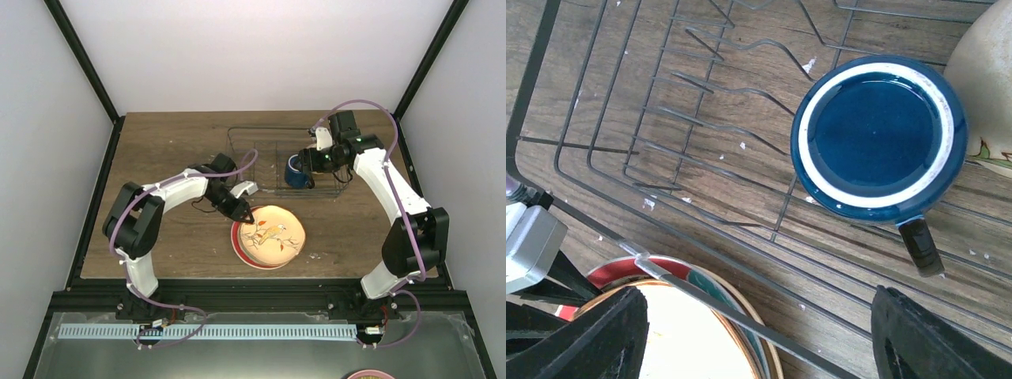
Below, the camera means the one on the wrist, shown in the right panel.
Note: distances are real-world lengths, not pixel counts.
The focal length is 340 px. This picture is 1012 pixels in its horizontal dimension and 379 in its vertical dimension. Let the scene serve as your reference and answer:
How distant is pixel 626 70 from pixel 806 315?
0.305 metres

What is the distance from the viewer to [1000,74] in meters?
0.161

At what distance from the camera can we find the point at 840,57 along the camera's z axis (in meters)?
0.274

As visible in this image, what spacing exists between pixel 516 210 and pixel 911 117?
219mm

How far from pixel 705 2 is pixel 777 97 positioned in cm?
12.9

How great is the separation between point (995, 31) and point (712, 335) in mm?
257

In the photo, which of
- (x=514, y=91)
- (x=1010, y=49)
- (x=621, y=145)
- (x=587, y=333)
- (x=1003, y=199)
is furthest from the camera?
(x=514, y=91)

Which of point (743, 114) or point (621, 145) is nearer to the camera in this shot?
point (743, 114)

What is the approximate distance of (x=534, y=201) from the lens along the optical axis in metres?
0.202

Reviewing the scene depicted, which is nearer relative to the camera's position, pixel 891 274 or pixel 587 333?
pixel 587 333

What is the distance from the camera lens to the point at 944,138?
0.488 ft

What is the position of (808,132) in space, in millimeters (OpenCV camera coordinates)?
(25, -29, 173)

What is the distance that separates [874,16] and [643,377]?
1.166 feet

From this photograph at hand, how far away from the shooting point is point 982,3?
237mm

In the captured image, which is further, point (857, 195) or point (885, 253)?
point (885, 253)

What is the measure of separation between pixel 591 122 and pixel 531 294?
195 mm

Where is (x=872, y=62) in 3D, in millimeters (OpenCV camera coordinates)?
(55, -61, 162)

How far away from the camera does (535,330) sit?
22.1 cm

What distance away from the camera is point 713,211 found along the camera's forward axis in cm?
31.1

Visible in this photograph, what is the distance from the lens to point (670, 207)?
12.76 inches

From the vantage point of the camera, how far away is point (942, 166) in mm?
148

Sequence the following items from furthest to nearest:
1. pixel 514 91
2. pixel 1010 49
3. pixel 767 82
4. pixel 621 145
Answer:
pixel 514 91, pixel 621 145, pixel 767 82, pixel 1010 49

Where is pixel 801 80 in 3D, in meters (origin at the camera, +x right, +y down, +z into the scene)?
(0.036, -0.092, 0.286)
